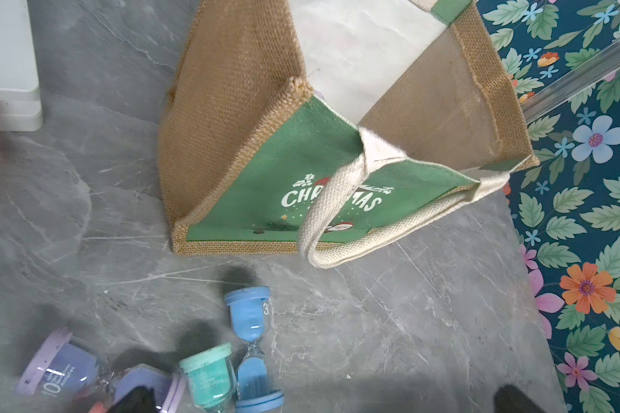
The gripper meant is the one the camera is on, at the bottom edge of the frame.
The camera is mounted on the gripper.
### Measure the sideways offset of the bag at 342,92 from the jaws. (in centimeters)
Something like 1.4 cm right.

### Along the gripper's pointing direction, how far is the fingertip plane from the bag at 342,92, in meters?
0.394 m or so.

